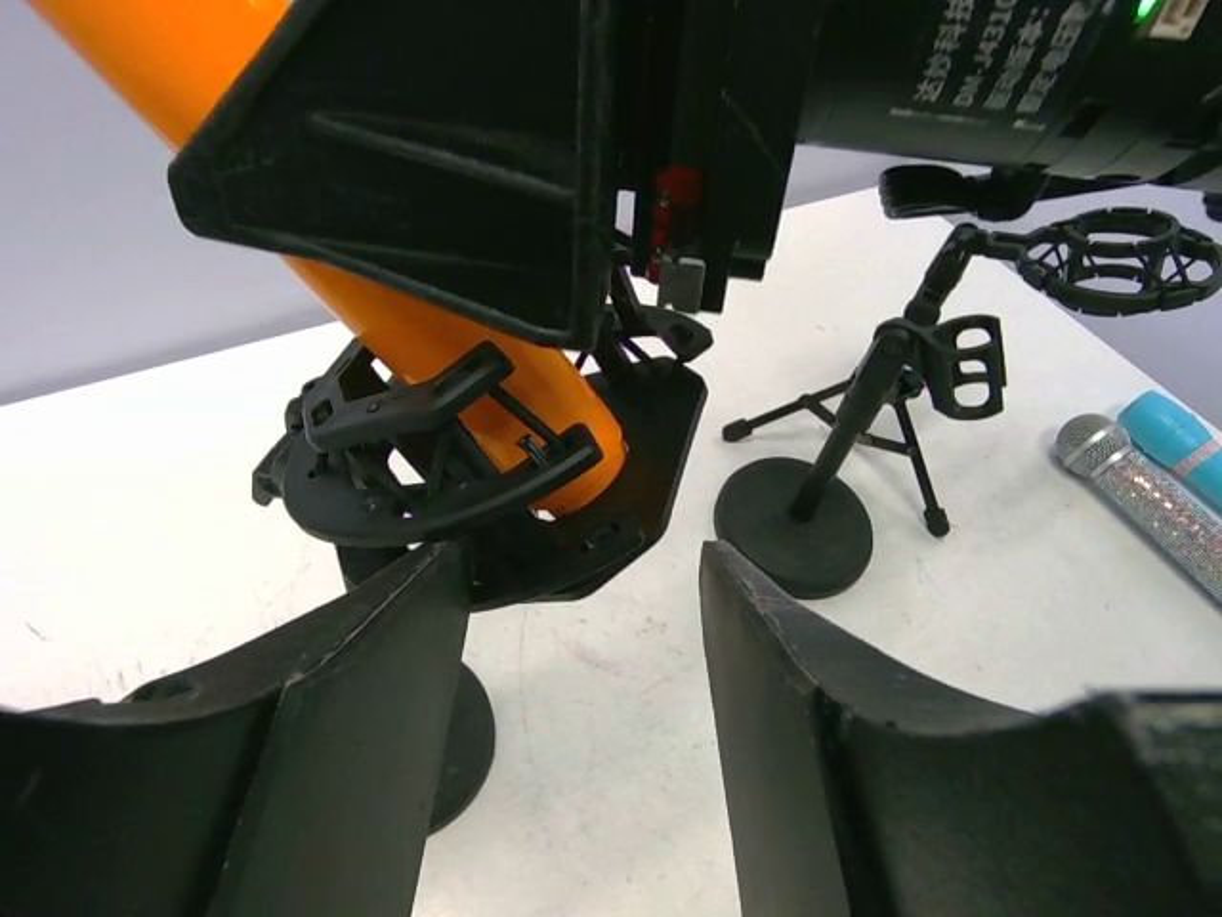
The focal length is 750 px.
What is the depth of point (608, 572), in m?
0.157
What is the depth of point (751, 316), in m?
0.694
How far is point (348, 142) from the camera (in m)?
0.115
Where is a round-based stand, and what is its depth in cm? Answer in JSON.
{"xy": [816, 558], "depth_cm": 51.5}
